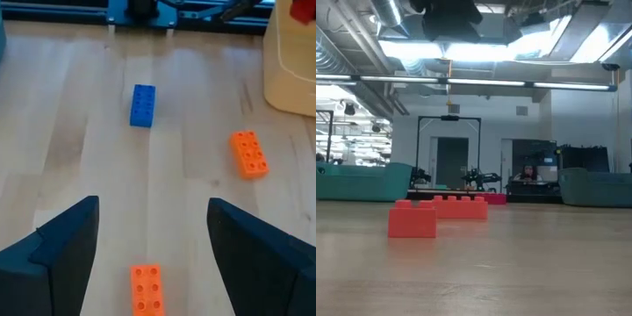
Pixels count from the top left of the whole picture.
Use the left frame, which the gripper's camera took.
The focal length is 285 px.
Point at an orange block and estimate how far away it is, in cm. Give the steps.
Position in the image: (147, 288)
Endpoints: (131, 291), (162, 289)
Apparent size = sqrt((162 - 131)^2 + (291 - 289)^2) = 31 px
True size ≈ 3.2 cm
Depth = focal length * true size / apparent size = 285 * 3.2 / 31 = 29.4 cm
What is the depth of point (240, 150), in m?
0.384
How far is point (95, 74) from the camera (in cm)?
47.5
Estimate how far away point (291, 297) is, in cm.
5.9
